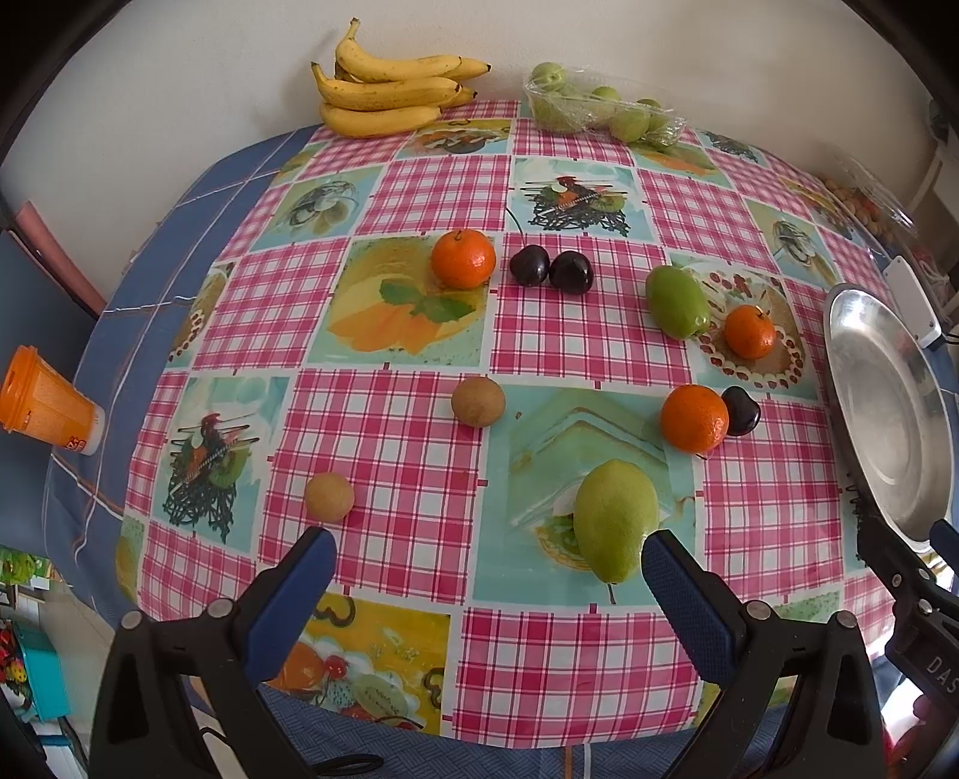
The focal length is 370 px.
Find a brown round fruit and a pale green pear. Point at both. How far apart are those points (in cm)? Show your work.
Brown round fruit: at (478, 401), depth ~ 17.8 cm
Pale green pear: at (615, 528), depth ~ 13.9 cm
Offset across the image ~ 7.8 cm
Depth offset = 17.8 - 13.9 = 3.9 cm
Total distance = sqrt(offset across the image**2 + depth offset**2) = sqrt(7.8**2 + 3.9**2) = 8.7 cm
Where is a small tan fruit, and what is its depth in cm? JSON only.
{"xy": [329, 495], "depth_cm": 16.5}
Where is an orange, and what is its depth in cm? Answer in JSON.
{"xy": [693, 417], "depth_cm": 15.8}
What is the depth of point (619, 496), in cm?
14.2
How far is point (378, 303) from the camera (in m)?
0.231
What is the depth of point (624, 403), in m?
0.194
